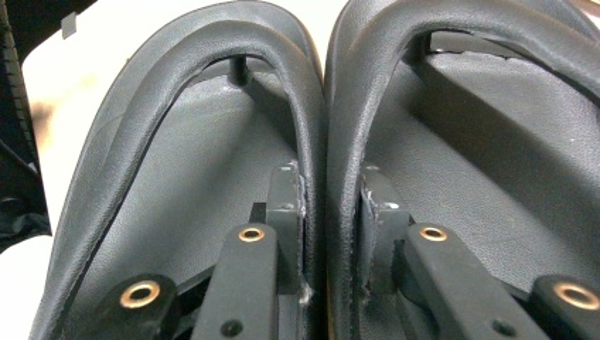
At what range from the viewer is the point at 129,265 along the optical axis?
153 millimetres

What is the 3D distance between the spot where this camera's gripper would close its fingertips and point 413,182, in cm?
6.1

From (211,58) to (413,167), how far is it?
11.0 cm

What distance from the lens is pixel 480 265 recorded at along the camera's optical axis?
61 millimetres

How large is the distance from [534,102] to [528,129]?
0.059 ft

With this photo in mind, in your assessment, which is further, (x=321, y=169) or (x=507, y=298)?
(x=321, y=169)

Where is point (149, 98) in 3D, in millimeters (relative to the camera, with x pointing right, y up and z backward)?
(-61, 30, -125)

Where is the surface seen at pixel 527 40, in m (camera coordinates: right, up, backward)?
(0.081, 0.046, -0.108)

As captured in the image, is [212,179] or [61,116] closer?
[212,179]

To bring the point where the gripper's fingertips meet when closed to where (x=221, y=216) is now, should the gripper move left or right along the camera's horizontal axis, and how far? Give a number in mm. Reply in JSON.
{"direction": "left", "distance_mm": 50}

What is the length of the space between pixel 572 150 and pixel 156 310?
191mm

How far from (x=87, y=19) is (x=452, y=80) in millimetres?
417

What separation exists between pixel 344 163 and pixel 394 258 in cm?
3.1

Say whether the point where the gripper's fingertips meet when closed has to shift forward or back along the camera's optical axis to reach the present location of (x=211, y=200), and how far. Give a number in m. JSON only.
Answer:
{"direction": "forward", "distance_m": 0.056}

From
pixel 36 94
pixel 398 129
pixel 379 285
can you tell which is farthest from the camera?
pixel 36 94

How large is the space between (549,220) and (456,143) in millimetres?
53

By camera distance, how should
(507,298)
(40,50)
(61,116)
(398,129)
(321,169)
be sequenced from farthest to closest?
(40,50), (61,116), (398,129), (321,169), (507,298)

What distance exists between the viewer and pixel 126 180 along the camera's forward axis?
0.121m

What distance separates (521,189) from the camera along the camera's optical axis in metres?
0.145

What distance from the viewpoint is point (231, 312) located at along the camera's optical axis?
52 mm

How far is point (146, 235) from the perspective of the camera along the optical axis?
0.163 metres

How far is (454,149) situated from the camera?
16.2 cm

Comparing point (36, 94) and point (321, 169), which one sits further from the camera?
point (36, 94)

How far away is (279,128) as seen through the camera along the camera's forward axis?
179 millimetres

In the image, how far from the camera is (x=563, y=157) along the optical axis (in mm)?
149

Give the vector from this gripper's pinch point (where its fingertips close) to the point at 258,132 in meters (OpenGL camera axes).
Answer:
(-0.033, 0.030, -0.067)

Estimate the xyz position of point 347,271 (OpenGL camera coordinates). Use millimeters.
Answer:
(14, -28, -86)
